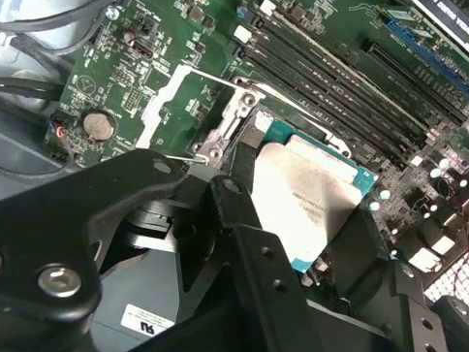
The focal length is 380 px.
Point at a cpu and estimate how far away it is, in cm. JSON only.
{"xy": [304, 195], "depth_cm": 14.3}
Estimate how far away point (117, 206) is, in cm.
8.4
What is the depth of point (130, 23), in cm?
24.2
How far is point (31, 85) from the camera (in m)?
0.266
